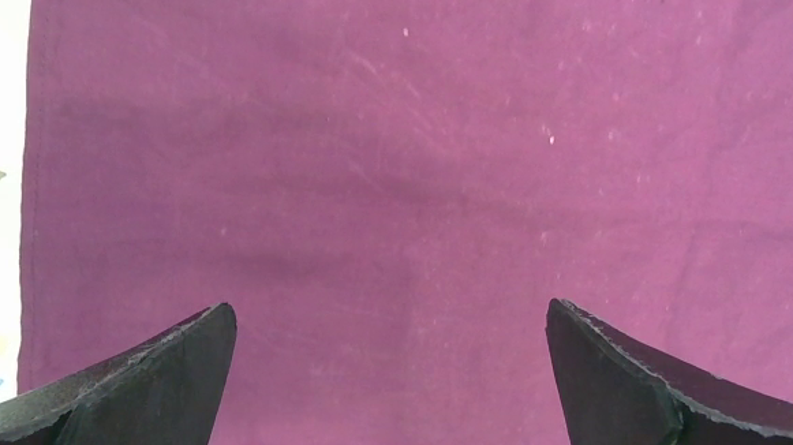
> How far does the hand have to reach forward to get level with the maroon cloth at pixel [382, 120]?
10.6cm
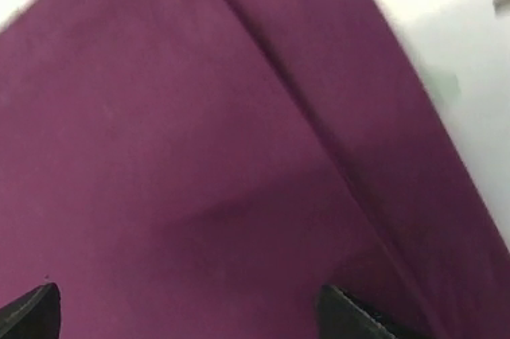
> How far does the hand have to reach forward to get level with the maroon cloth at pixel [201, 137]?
4.2cm
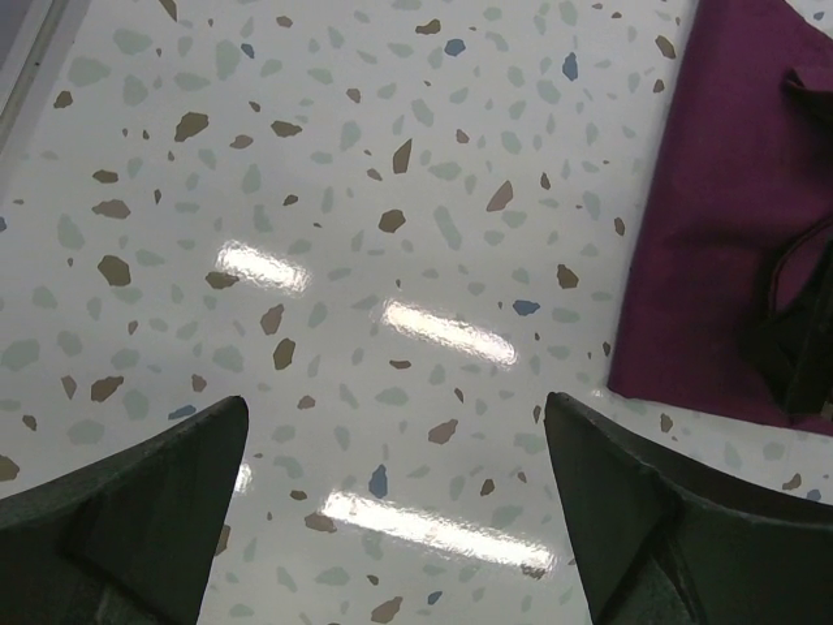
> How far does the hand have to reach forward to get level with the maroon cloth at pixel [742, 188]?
22.9cm
